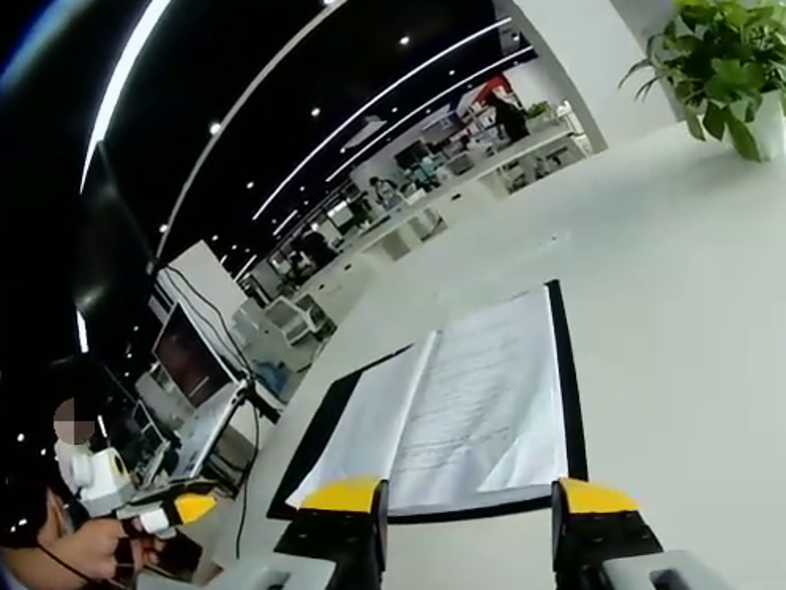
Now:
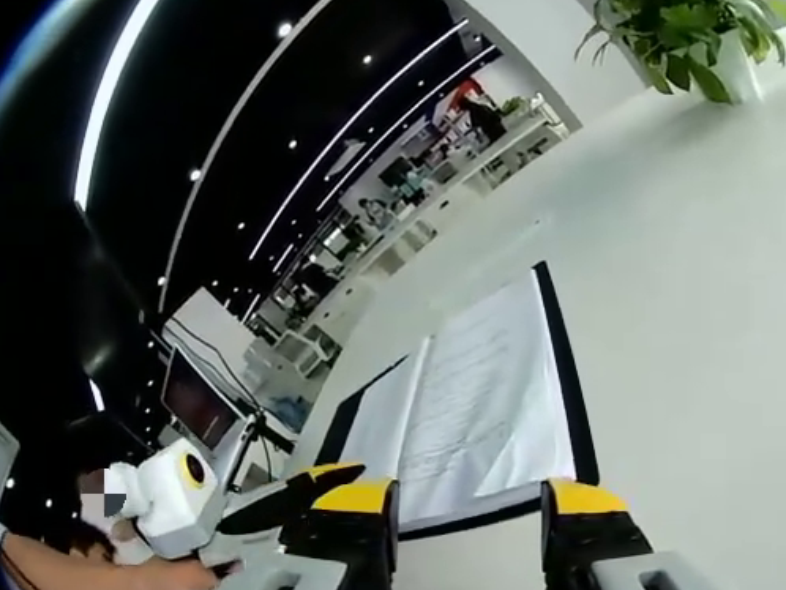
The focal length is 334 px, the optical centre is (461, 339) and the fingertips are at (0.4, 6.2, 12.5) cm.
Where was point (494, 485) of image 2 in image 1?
[496, 483]
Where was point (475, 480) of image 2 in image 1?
[478, 476]
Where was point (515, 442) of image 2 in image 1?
[518, 446]
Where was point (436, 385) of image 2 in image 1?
[442, 381]
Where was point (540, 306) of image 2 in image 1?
[550, 323]
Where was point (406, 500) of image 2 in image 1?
[404, 488]
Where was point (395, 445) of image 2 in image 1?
[394, 433]
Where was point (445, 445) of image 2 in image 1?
[448, 440]
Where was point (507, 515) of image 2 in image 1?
[508, 510]
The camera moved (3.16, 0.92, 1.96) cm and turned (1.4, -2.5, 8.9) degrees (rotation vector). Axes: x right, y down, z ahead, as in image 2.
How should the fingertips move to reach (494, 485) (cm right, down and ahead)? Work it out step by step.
In image 1: (496, 483)
Lens distortion: too large to triangulate
Estimated depth ≈ 21.7 cm
Right of the camera ≈ 2.3 cm
Down from the camera ≈ 10.2 cm
Offset = (right, down, depth) - fingertips = (2.3, 10.2, 21.7) - (0.4, 6.2, 12.5) = (1.9, 4.0, 9.2) cm
Between the fingers? no
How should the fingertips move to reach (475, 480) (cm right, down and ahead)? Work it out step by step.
In image 1: (478, 476)
Lens distortion: small
With the camera's turn undone = (478, 476) rotated by (-1.4, 2.5, -8.9) degrees = (515, 481)
Parallax in x = 515 - 475 = 40 px
Pixels from centre = 515 - 461 = 54 px
Depth = (focal length · move right - pixels from centre · move ahead) / parallax = (334 · 3.16 - 54 · 1.96) / 40 = (1055.44 - 105.84) / 40 = 949.6 / 40 = 23.7 cm
Right of the camera ≈ 1.1 cm
Down from the camera ≈ 10.6 cm
Offset = (right, down, depth) - fingertips = (1.1, 10.6, 23.7) - (0.4, 6.2, 12.5) = (0.7, 4.4, 11.2) cm
Between the fingers? no
